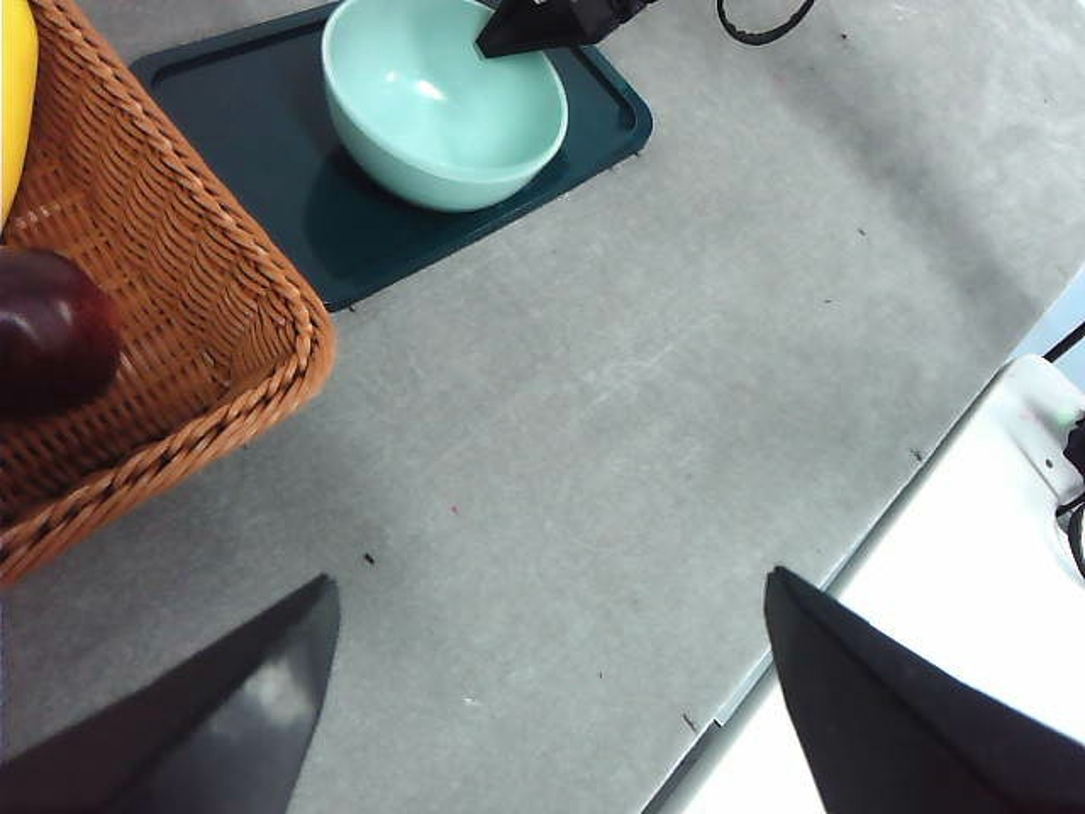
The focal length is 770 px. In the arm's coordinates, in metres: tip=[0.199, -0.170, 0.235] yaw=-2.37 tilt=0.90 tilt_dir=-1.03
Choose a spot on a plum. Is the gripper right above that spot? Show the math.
Plum: at (51, 331)
Going straight down, the gripper lands at: (410, 743)
Gap right in the image ≈ -0.137 m
Gap up in the image ≈ 0.115 m
Image right, in the arm's axes = (cos(yaw), sin(yaw)) = (cos(-2.37), sin(-2.37)) = (-0.717, -0.697)
Image up, in the arm's axes = (-sin(yaw), cos(yaw)) = (0.697, -0.717)
Move = gap right * image right + gap up * image up = -0.137 * (-0.717, -0.697) + 0.115 * (0.697, -0.717) = (0.178, 0.013) m
Target = tip + move = (0.199, -0.170) + (0.178, 0.013) = (0.377, -0.157) m
Distance to move = sqrt(0.178^2 + 0.013^2) = 0.178 m
Lined up (within 0.02 m)? 0.178 >= 0.02, so no
